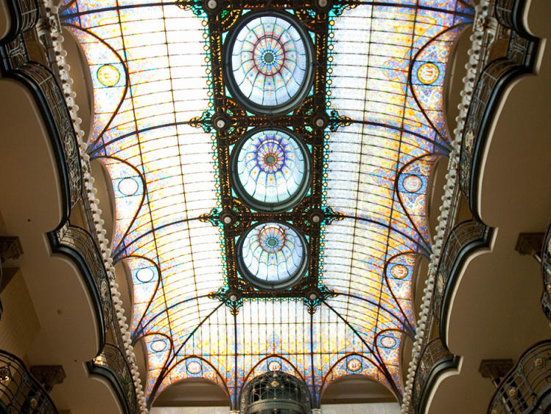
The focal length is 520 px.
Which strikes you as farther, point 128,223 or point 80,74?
point 128,223

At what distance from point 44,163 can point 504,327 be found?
1368 cm

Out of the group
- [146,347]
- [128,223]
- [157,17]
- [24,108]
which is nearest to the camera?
[24,108]

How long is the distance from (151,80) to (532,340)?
14485 mm

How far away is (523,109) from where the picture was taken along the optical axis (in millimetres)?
11600

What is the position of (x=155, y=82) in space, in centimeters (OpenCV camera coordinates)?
(-386, -402, 1665)

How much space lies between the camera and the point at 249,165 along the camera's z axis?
1907cm

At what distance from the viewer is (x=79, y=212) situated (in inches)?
612

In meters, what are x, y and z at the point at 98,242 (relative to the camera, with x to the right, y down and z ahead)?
(-5.53, 1.10, 16.22)

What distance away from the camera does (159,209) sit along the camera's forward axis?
19543 millimetres

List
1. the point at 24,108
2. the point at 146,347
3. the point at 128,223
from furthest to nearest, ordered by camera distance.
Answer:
the point at 146,347
the point at 128,223
the point at 24,108

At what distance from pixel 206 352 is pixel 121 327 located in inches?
231

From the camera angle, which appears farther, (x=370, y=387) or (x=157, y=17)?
(x=370, y=387)

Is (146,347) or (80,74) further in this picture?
(146,347)

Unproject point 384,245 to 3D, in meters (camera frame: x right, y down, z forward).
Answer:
(4.30, 1.51, 20.54)

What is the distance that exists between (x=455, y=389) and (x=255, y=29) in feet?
43.6

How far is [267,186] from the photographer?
19.8 m

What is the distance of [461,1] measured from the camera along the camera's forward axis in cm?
1434

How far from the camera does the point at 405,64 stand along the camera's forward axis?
1630 cm

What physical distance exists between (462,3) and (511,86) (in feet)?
14.5

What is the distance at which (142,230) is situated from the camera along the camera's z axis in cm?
1957

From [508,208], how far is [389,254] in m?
7.61

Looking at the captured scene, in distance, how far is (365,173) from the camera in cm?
1893
